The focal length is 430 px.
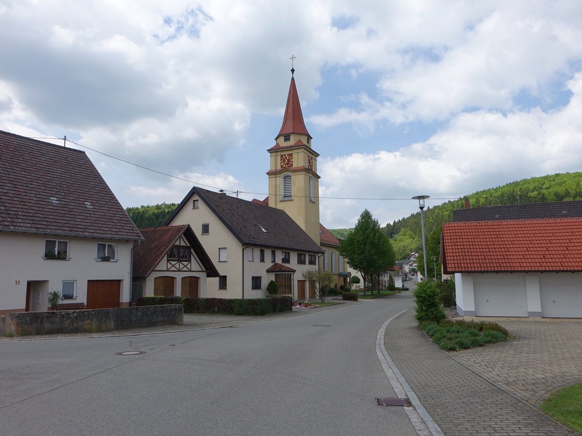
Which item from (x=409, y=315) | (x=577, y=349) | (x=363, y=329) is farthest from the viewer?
(x=409, y=315)

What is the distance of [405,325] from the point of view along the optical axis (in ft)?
64.3

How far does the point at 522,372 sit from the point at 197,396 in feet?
22.3

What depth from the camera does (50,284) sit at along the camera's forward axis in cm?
2117

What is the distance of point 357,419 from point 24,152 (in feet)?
80.2

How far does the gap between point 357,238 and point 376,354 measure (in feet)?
141

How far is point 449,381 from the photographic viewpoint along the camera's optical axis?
8.60 m

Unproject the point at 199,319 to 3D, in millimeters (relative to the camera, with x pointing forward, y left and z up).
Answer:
(22766, 4793, -5352)

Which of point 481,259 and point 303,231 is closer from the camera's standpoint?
point 481,259

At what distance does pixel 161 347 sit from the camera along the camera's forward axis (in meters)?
13.0

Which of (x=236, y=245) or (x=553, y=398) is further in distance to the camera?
(x=236, y=245)

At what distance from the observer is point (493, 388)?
8016mm

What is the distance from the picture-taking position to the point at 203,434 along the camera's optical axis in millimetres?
5398

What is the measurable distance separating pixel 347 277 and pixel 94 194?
45.4 m

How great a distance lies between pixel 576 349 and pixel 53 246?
21.9 metres

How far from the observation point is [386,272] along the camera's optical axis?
75125mm

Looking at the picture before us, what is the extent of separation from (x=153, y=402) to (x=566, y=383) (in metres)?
7.45

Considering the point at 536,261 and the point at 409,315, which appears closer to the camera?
the point at 536,261

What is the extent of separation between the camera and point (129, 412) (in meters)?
6.28

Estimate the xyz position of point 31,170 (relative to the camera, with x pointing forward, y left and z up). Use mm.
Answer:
(23125, 13805, 2544)

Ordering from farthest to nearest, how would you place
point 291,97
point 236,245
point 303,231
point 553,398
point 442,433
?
point 291,97, point 303,231, point 236,245, point 553,398, point 442,433

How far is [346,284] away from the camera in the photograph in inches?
2596

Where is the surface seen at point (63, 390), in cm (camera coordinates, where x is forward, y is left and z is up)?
(748, 392, -298)
